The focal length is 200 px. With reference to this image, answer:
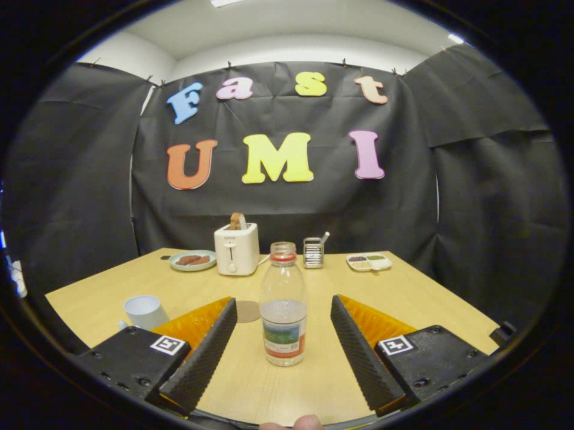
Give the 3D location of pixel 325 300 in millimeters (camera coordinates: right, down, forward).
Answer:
(93, 233, 422)

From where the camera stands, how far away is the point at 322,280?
0.527m

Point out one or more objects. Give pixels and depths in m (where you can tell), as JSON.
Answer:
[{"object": "clear plastic bottle", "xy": [284, 304]}, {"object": "white divided dish", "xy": [369, 261], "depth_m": 0.609}, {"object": "round brown coaster", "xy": [247, 312], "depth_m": 0.378}, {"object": "white cup", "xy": [144, 312], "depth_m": 0.218}, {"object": "white toaster", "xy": [237, 248], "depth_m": 0.575}, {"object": "wooden table", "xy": [422, 293], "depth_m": 0.385}]

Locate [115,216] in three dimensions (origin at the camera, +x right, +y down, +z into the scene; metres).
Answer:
(-1.023, -0.005, 0.838)

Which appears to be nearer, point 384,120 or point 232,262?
point 232,262

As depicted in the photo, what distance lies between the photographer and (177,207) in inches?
36.99

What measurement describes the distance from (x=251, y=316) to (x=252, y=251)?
0.283m

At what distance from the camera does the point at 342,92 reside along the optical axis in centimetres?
95.1

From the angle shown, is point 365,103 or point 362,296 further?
point 365,103

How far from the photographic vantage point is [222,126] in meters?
0.972

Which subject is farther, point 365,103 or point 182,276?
point 365,103

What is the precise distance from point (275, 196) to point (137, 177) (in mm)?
904

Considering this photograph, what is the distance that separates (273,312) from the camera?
199mm

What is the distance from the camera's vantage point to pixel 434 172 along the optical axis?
2.827ft

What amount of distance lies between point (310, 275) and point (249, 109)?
104.5 centimetres

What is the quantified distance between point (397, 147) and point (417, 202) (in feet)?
1.177

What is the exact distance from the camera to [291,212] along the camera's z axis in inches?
35.50

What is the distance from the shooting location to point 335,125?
93.5cm
